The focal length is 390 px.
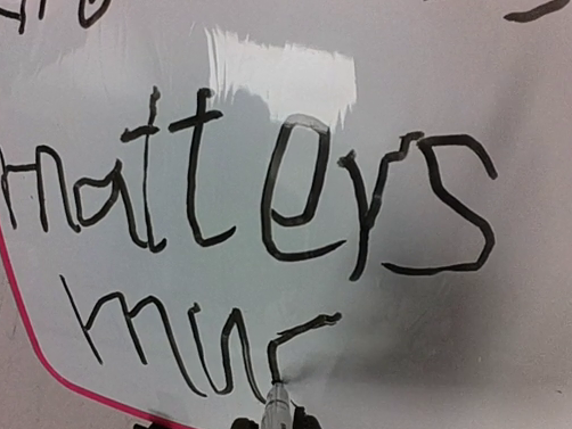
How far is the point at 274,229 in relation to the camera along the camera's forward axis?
0.125m

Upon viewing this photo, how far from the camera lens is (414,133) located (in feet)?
0.339

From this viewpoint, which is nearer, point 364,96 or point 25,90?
point 364,96

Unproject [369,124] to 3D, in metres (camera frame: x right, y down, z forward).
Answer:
(0.023, -0.025, 0.106)

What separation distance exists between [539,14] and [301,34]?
0.219 ft

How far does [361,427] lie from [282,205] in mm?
103

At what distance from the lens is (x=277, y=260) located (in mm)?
129

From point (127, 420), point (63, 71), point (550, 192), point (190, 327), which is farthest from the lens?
point (127, 420)

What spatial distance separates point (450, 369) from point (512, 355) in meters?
0.024

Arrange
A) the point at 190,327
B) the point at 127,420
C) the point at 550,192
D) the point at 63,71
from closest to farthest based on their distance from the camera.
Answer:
the point at 550,192 → the point at 63,71 → the point at 190,327 → the point at 127,420

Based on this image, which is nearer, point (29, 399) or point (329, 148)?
point (329, 148)

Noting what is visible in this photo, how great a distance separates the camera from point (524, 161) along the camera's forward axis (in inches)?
3.82

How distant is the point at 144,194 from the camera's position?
0.435 ft

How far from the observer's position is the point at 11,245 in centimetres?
16.4

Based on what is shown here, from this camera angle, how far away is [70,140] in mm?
132

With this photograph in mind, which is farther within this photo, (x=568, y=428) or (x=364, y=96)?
(x=568, y=428)

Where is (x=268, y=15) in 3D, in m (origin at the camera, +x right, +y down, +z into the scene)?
(-0.005, -0.056, 0.101)

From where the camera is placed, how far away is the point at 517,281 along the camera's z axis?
110mm

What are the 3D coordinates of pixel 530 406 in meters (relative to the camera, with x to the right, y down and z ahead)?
(0.100, 0.076, 0.125)

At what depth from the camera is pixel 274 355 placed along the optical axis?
145 millimetres

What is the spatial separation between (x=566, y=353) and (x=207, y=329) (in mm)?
140

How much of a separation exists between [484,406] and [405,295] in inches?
2.57
